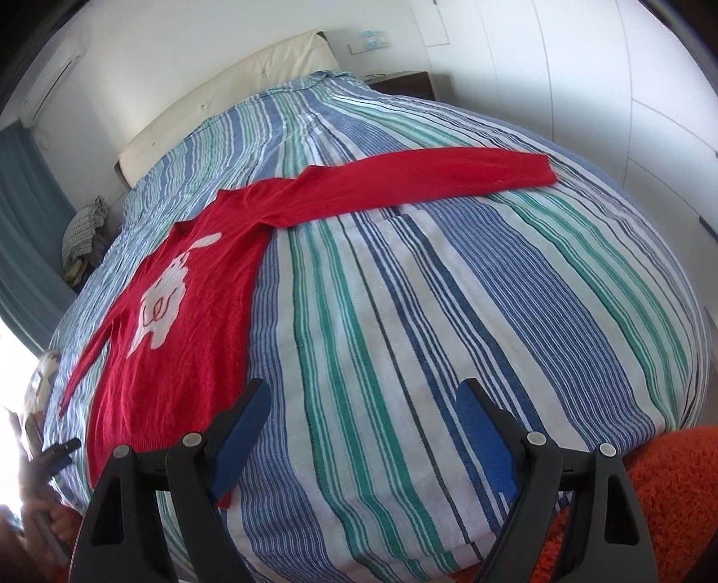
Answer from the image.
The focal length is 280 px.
Q: At what distance from the camera does point [166, 150] appear?
A: That's 133.5 cm.
Q: Using depth, how far is point [420, 207] from point [454, 146]?
A: About 14.6 cm apart.
Q: What's the distance to point [379, 460] from the camera position?
A: Roughly 13.8 cm.
Q: Find the distance between point [223, 211] and the camera.
A: I'd say 43.9 cm.
Q: please estimate depth for point [356, 141]
A: Looks like 43.2 cm.
